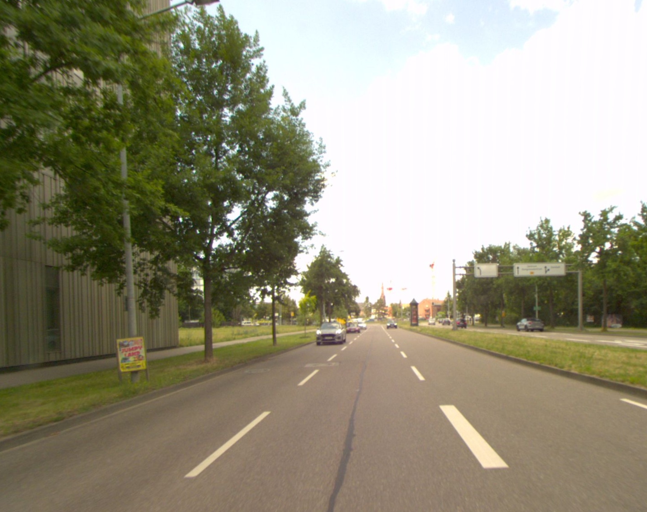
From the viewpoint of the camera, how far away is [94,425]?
736 centimetres

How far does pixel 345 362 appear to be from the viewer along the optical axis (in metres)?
15.6

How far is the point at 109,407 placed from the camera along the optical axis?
8.42 meters

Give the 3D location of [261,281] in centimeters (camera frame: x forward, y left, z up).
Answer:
(2109, 295, -134)

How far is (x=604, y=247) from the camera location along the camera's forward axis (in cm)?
3116

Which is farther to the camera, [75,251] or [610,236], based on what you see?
[610,236]

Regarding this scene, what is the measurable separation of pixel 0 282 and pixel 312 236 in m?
11.0

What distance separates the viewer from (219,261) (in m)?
19.1

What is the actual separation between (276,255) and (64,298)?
907 cm

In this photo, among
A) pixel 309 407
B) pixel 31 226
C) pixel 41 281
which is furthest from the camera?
pixel 41 281

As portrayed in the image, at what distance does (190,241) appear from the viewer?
43.9ft

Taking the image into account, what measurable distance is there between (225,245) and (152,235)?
12.4ft

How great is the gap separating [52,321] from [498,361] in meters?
17.7

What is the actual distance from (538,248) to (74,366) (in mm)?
40451

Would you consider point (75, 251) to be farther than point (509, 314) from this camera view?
No

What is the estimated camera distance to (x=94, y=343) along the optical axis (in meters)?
20.2

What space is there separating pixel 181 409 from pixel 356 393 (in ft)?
12.0

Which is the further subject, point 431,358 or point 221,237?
point 221,237

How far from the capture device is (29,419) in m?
7.83

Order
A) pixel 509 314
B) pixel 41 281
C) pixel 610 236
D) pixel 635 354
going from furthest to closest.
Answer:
1. pixel 509 314
2. pixel 610 236
3. pixel 41 281
4. pixel 635 354

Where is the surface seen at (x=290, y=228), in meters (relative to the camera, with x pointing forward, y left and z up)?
(17.33, 1.19, 1.01)

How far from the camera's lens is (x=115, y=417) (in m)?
7.92

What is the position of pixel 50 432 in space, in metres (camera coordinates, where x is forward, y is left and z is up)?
(6.62, 4.18, -2.76)
